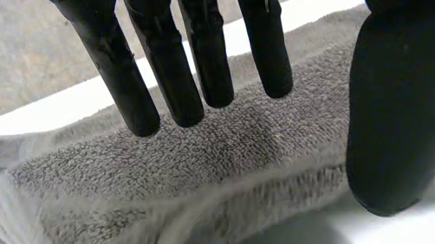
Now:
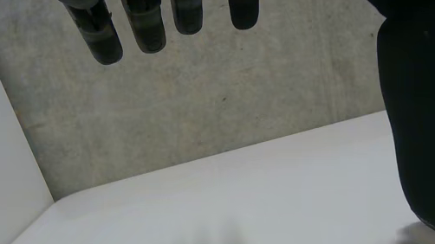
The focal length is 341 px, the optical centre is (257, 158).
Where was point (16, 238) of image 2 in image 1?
out of view
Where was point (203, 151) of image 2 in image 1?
[57, 85]
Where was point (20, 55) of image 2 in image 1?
out of view
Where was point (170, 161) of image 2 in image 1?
[21, 100]
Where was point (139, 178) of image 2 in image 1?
out of view
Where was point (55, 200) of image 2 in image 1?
out of view
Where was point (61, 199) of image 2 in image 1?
out of view
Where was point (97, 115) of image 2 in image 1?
out of view
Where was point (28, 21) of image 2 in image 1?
out of view
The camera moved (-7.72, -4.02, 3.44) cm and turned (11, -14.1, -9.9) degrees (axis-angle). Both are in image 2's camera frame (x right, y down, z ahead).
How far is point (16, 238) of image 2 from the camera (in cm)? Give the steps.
Same point in image 1: out of view, so can't triangulate
Estimated depth ≈ 48.9 cm
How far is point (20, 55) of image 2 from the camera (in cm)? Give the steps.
Same point in image 1: out of view, so can't triangulate
Estimated depth ≈ 57.0 cm
